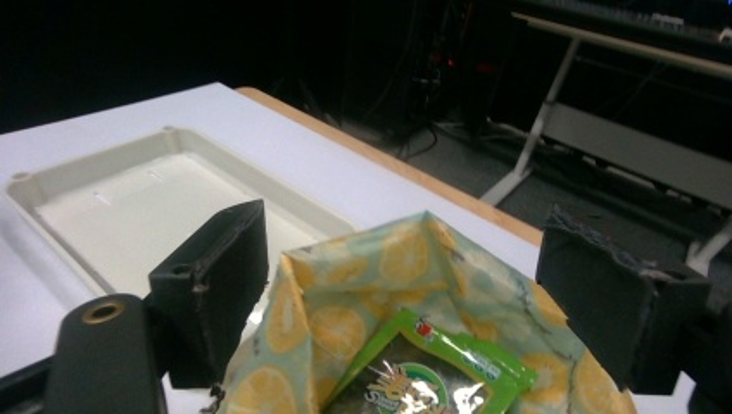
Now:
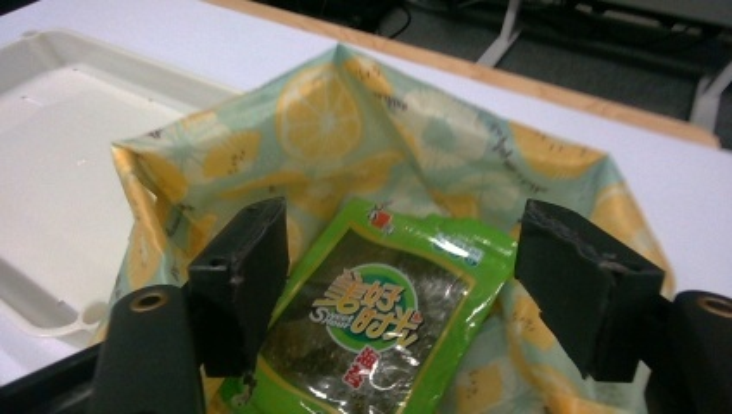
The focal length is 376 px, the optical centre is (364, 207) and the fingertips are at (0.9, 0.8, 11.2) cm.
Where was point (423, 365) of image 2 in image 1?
out of view
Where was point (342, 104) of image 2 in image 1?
[419, 248]
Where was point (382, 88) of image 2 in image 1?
[450, 244]
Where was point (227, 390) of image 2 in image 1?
out of view
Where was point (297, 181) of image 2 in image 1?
[373, 291]
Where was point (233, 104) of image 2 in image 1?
[356, 238]
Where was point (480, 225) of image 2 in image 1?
[498, 348]
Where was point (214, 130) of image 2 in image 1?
[343, 253]
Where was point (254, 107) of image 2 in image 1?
[369, 243]
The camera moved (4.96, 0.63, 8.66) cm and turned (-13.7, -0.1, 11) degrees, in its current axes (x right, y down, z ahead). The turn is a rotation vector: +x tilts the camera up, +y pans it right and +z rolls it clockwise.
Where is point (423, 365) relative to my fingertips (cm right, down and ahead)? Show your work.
Same point in image 1: out of view, so can't triangulate
Depth ≈ 17.9 cm
Right of the camera = (x - centre x) * depth / focal length = (423 - 364) * 17.9 / 376 = 2.8 cm
Down from the camera = (y - centre y) * depth / focal length = (365 - 207) * 17.9 / 376 = 7.5 cm
Offset = (right, down, depth) - fingertips = (2.8, 7.5, 17.9) - (0.9, 0.8, 11.2) = (1.9, 6.7, 6.7) cm
If I closed now, would that point be between the fingertips? no
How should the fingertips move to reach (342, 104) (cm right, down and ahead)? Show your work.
Same point in image 1: (419, 248)
Lens distortion: small
Corrected for the turn = (419, 248) rotated by (13.7, 0.1, -11) degrees = (418, 147)
Disparity in x = 418 - 342 = 76 px
Pixels from centre = 418 - 364 = 54 px
Depth = (focal length * move right - pixels from centre * move ahead) / disparity = (376 * 4.96 - 54 * 8.66) / 76 = (1864.96 - 467.64) / 76 = 1397.32 / 76 = 18.4 cm
Right of the camera = (x - centre x) * depth / focal length = (342 - 364) * 18.4 / 376 = -1.1 cm
Down from the camera = (y - centre y) * depth / focal length = (104 - 207) * 18.4 / 376 = -5.0 cm
Offset = (right, down, depth) - fingertips = (-1.1, -5.0, 18.4) - (0.9, 0.8, 11.2) = (-2.0, -5.8, 7.2) cm
If I closed now, would that point be between the fingertips? no
